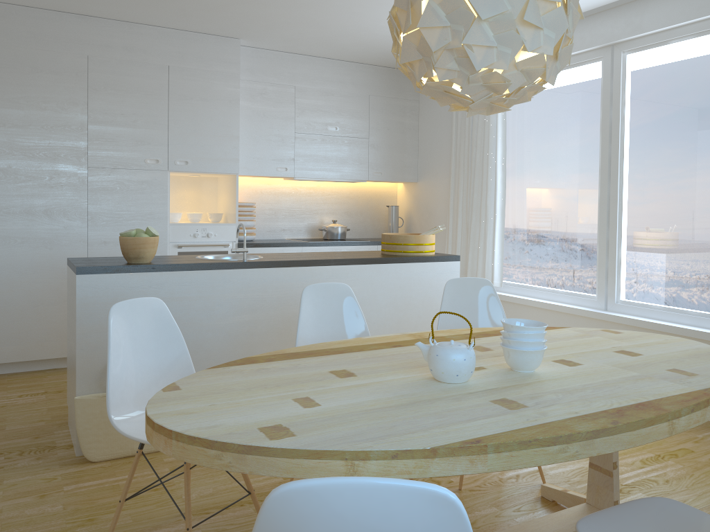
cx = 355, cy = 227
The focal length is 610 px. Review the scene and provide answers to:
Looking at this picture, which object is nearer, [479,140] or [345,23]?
[345,23]

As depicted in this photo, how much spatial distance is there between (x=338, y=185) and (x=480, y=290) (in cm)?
335

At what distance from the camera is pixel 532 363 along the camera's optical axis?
1.98 m

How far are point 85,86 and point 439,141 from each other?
10.6 ft

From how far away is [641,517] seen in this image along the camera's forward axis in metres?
1.59

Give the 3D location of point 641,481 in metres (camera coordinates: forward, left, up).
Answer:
(2.87, -1.34, -1.19)

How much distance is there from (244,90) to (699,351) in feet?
14.0

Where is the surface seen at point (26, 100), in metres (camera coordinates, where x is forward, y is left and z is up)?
(4.49, 2.40, 0.93)

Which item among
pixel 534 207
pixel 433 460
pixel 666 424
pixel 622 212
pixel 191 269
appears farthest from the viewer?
pixel 534 207

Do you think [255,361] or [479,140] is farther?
[479,140]

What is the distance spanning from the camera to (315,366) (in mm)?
2042

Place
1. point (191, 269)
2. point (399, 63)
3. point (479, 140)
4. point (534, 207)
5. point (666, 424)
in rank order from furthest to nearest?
point (479, 140) > point (534, 207) > point (191, 269) > point (399, 63) > point (666, 424)

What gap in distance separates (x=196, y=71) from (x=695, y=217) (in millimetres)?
3869

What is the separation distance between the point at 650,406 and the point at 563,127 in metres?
3.52

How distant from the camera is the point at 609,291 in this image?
14.5 ft

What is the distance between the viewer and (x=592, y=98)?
181 inches

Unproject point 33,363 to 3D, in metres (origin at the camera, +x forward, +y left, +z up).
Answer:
(4.64, 2.43, -1.03)

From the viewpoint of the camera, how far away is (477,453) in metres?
1.38

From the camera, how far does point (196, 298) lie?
10.9 feet

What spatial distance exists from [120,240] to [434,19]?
85.1 inches

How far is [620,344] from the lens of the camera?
2453 mm

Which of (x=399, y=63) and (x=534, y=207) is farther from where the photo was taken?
(x=534, y=207)

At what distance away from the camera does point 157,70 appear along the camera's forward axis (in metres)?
4.93
